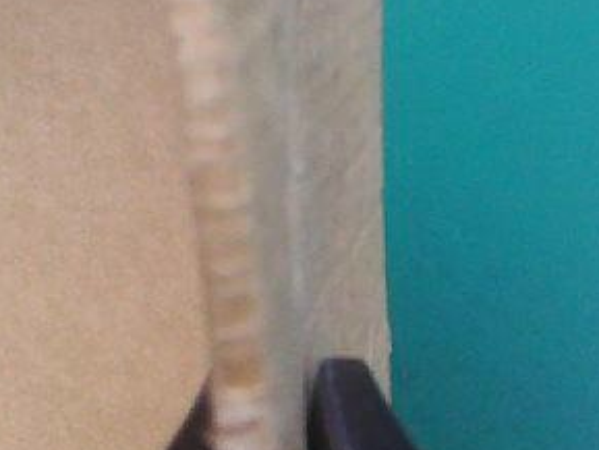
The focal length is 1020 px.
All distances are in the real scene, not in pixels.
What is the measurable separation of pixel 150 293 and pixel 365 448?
0.330 ft

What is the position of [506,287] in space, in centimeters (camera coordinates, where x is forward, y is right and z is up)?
(38.7, 7.7, -2.3)

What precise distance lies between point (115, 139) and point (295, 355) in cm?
8.7

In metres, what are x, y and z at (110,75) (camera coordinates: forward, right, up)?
(0.180, -0.034, 0.027)

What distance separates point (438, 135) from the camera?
427 mm

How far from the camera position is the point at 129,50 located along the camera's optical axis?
0.18 metres

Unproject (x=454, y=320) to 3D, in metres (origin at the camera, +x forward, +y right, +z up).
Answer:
(0.392, 0.059, -0.036)

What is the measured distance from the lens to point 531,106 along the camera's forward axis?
0.41 metres

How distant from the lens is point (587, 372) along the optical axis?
36.1cm

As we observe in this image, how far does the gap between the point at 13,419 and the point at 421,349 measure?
21.0 cm

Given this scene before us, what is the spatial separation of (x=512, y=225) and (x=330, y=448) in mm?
308

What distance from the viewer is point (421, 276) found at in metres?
0.41

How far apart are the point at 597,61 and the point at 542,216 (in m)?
0.07

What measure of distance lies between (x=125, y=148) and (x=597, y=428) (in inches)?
9.02

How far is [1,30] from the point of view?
184mm

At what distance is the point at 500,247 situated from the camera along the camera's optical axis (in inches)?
15.53

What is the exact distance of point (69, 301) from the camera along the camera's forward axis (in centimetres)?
19.9

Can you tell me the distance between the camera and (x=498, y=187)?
1.326 ft
